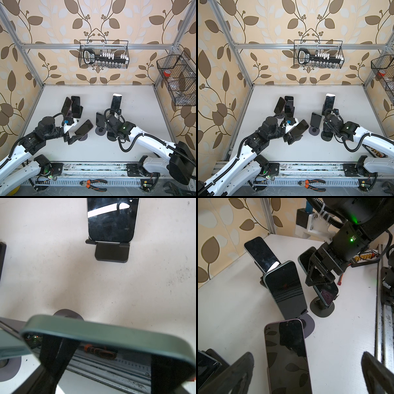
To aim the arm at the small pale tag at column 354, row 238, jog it 3.3 inches right and 3.3 inches up.
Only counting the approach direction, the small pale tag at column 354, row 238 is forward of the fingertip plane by 6.1 inches.
